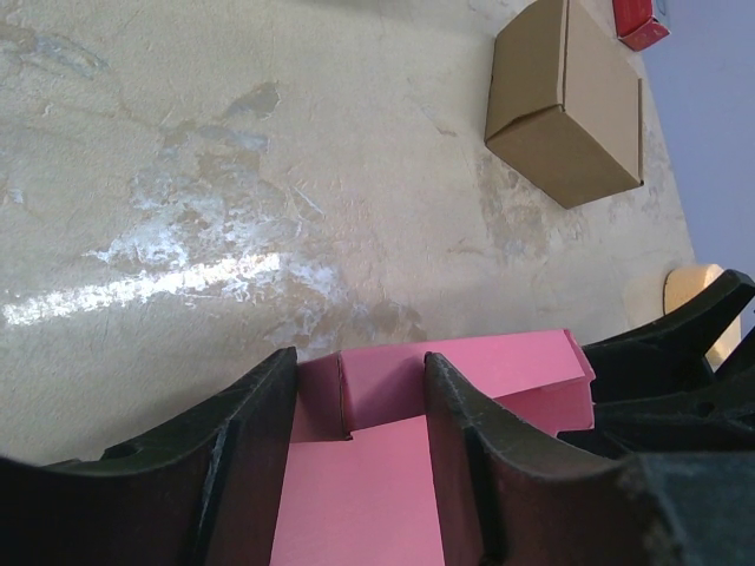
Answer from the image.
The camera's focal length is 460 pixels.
Q1. In image terms, is the box located at 564,105 left of the end effector? Return a boolean.
A1. False

Q2. Is the box located at 564,105 beyond where the jaws end up after a 0.3 m advance along their pointing direction? Return a boolean.
A2. False

